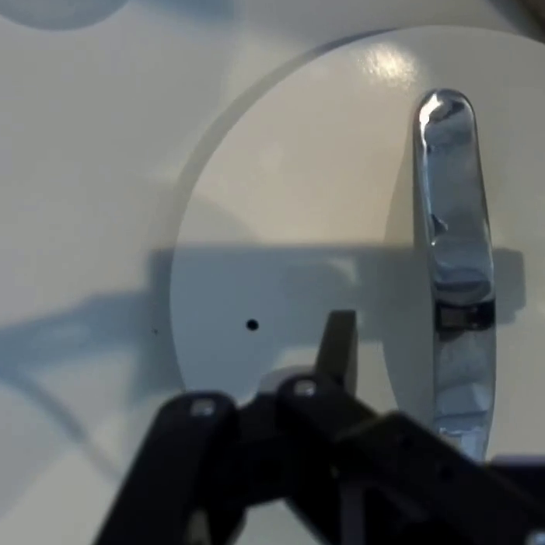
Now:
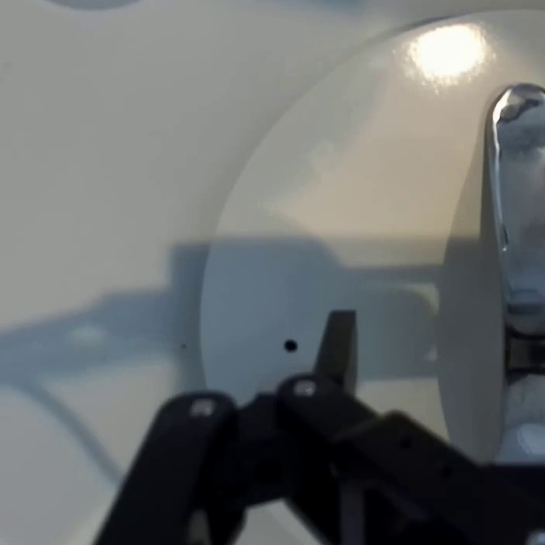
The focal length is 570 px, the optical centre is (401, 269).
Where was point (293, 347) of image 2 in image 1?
[255, 326]
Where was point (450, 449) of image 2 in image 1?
on the gripper
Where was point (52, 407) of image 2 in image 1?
[35, 395]
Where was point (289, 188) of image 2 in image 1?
[244, 188]
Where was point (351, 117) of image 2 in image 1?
[296, 123]
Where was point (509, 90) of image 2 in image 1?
[434, 94]
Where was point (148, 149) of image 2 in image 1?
[114, 157]
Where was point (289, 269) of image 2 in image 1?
[248, 259]
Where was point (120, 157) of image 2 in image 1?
[88, 165]
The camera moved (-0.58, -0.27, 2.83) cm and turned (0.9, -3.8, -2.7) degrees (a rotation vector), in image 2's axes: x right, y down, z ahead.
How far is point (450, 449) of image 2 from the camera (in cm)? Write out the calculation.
Same point in image 1: it moves with the camera, so can't triangulate
Depth by eye ≈ 9.1 cm
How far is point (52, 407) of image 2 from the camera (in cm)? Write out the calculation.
Same point in image 1: (35, 395)
Lens distortion: small
Without the rotation = (35, 395) rotated by (-0.9, 3.8, 2.7) degrees = (80, 383)
Shift in x = 80 − 52 = 28 px
Pixels from centre = 80 − 401 = -321 px
Depth = (focal length × move right − pixels from centre × move ahead) ÷ shift = (570 × (-0.58) − (-321) × 2.83) ÷ 28 = (-330.6 − (-908.43)) ÷ 28 = 577.83 ÷ 28 = 20.6 cm
